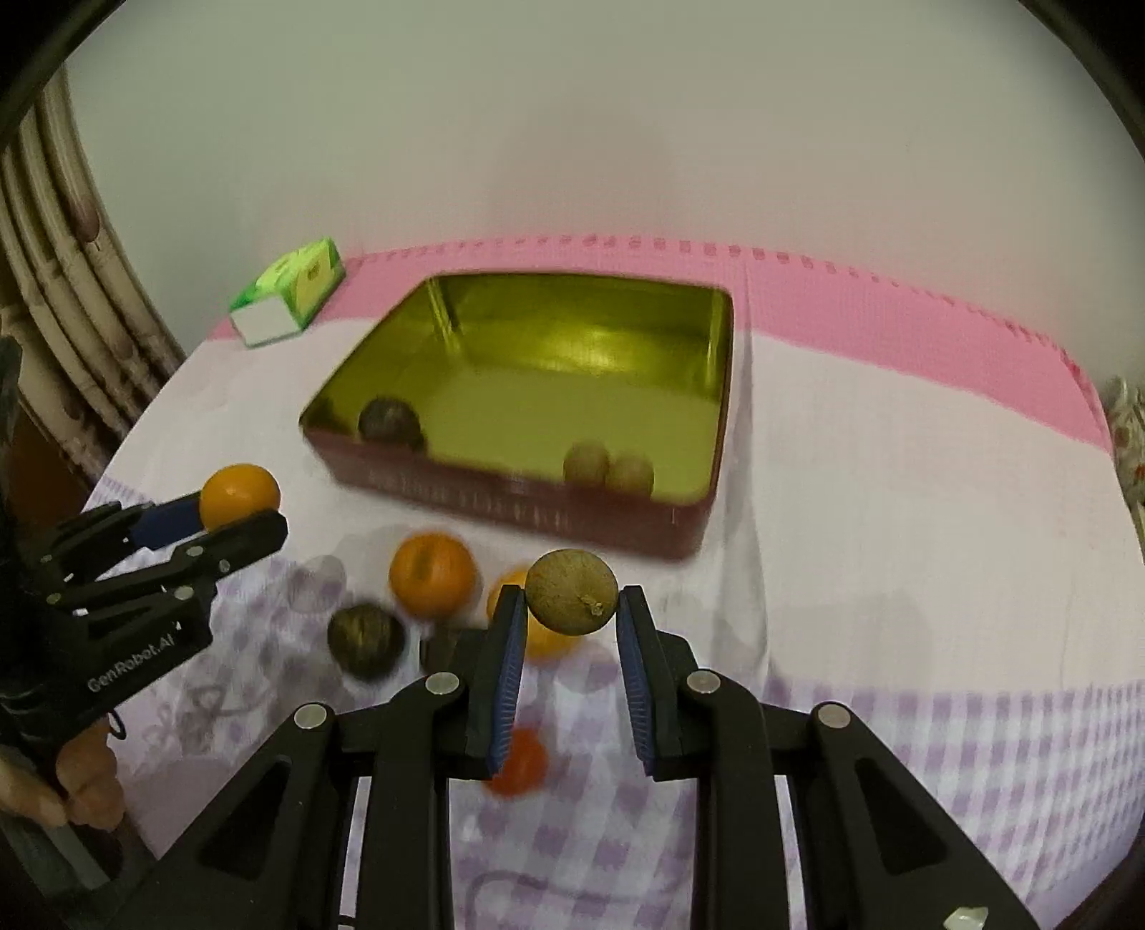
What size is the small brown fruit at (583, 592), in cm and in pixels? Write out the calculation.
Physical span ~ 2.4 cm
Edge pixels: (525, 592), (617, 592)
Apparent span = 617 - 525 = 92 px
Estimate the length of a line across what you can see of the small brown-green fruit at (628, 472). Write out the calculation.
Physical span ~ 2.3 cm
Edge pixels: (608, 468), (654, 478)
Apparent span = sqrt((654 - 608)**2 + (478 - 468)**2) = 47 px
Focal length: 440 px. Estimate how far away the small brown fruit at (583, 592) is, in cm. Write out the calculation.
Distance from the camera = focal length * physical span / apparent span = 440 * 2.4 / 92 = 11.5 cm
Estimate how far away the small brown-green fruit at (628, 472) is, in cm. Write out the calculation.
Distance from the camera = focal length * physical span / apparent span = 440 * 2.3 / 47 = 21.5 cm
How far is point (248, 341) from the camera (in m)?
0.41
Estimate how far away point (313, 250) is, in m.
0.41
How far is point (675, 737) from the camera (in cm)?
6.7
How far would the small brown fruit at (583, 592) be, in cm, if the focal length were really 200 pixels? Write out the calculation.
Distance from the camera = focal length * physical span / apparent span = 200 * 2.4 / 92 = 5.2 cm
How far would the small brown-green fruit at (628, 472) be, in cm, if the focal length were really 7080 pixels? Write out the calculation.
Distance from the camera = focal length * physical span / apparent span = 7080 * 2.3 / 47 = 346.5 cm
